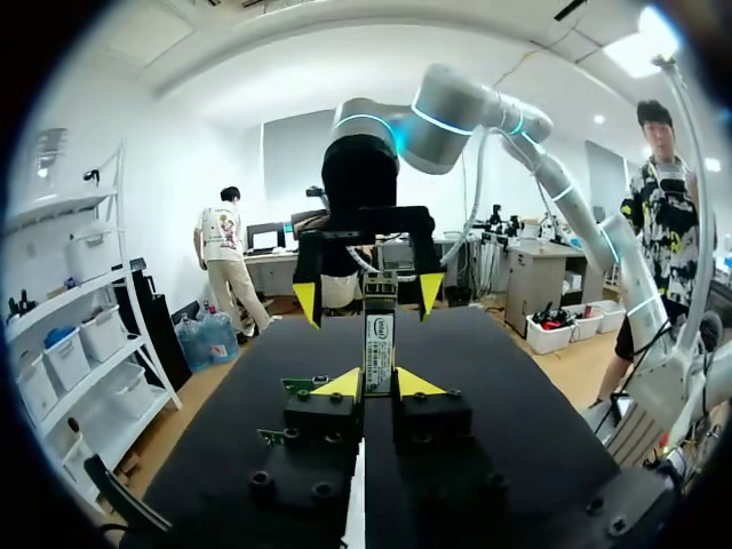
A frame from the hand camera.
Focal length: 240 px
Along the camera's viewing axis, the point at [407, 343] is 1.9 feet out.
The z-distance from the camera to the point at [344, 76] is 6.0 feet.
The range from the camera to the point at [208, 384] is 4.4 feet.
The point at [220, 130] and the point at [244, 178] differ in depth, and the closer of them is the point at [220, 130].
